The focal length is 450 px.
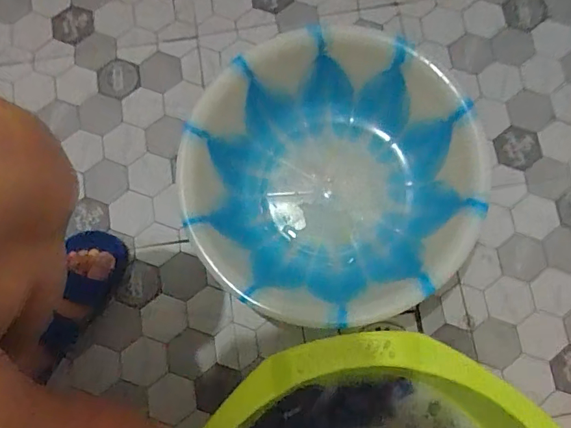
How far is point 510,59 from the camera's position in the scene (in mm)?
620

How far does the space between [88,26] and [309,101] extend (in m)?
0.37

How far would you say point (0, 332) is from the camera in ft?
0.97

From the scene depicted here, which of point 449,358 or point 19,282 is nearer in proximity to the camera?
point 19,282

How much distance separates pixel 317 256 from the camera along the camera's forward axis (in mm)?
604

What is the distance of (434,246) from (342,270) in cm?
12.8

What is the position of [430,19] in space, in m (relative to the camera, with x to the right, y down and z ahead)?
(0.224, -0.298, 0.680)

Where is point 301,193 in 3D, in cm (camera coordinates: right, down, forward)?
(2.4, -2.8, 62.9)

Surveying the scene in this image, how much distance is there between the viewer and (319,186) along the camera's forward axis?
630 millimetres

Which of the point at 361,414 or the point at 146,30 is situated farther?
the point at 146,30

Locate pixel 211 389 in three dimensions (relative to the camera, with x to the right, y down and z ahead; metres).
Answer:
(-0.092, 0.222, 0.571)

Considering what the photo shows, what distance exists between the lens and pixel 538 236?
576 mm

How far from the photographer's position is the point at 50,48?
711 millimetres

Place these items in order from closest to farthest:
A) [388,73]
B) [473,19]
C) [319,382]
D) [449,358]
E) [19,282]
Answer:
[19,282], [449,358], [319,382], [388,73], [473,19]

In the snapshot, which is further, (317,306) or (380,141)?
(380,141)

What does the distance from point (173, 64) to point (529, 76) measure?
0.52 meters

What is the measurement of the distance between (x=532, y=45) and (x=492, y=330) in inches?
16.02

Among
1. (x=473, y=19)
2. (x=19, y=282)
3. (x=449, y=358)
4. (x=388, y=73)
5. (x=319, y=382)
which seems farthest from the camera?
(x=473, y=19)

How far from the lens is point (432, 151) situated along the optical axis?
1.872ft

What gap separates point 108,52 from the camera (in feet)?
2.30

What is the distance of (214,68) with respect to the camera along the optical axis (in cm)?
67.6

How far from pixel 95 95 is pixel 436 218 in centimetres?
51.7

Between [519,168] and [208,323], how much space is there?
47.0 cm
